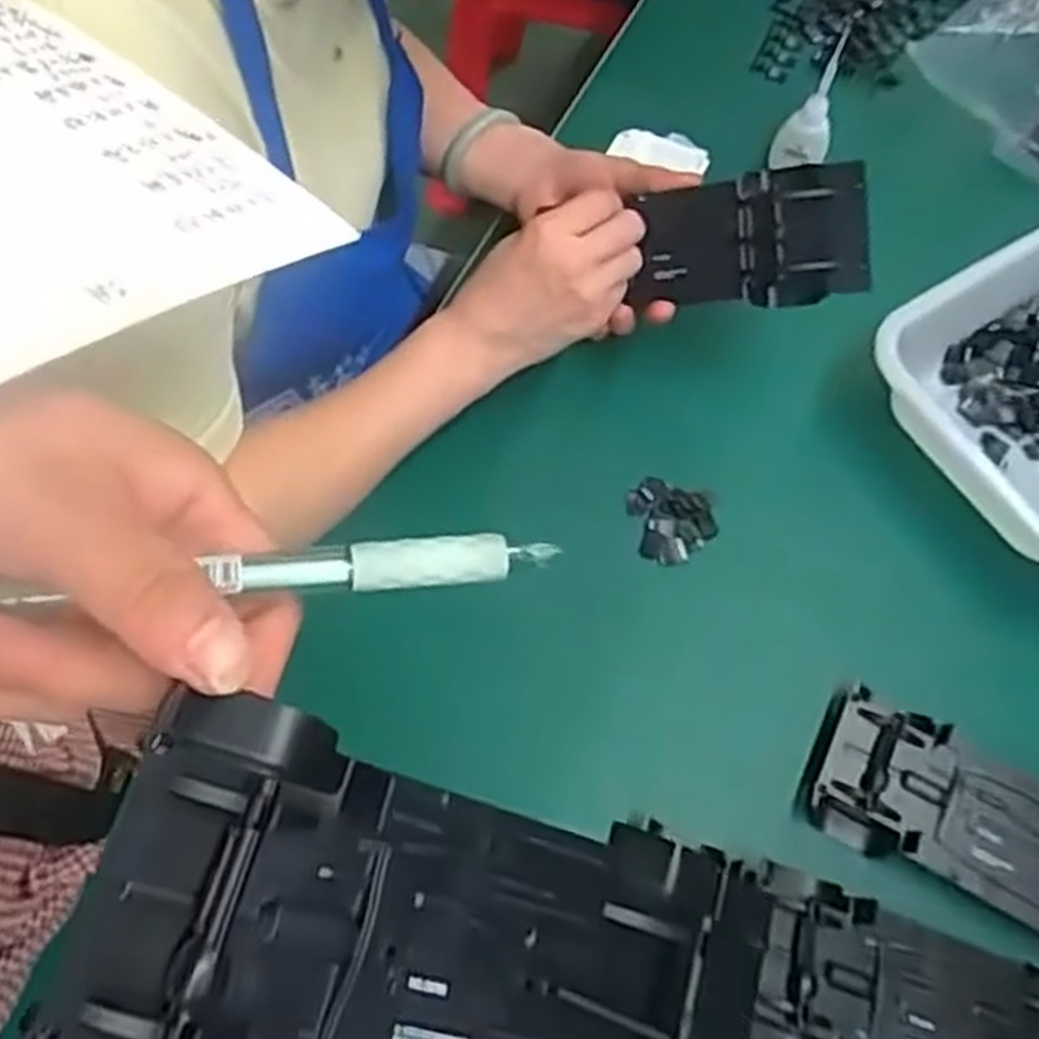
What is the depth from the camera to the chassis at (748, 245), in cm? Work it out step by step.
Edges: (640, 250), (869, 229)
True size across the line of sight: about 13.2 cm
Size in pixels = sqrt((869 - 640)^2 + (250 - 229)^2) = 230 px
Focal length: about 990 px
Depth = focal length * true size / size in pixels = 990 * 13.2 / 230 = 56.8 cm
